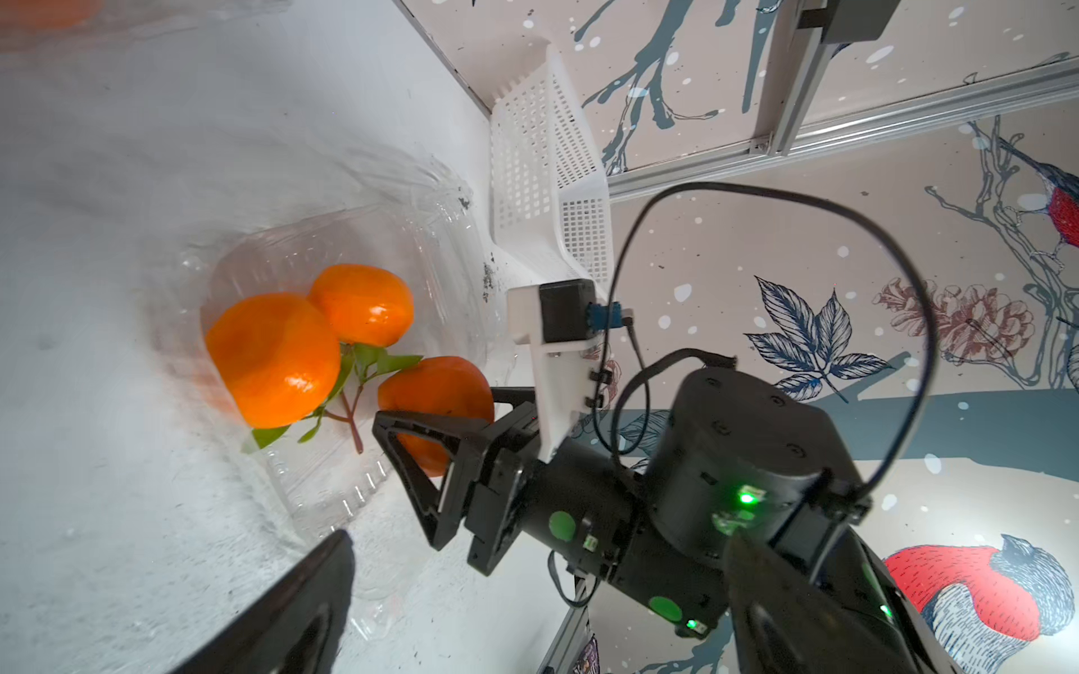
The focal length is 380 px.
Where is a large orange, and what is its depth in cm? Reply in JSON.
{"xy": [365, 300], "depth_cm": 22.1}
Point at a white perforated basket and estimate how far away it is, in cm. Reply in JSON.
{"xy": [548, 178], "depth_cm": 44.1}
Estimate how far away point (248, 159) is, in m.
0.22
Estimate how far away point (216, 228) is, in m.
0.20
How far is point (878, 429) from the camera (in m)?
0.56
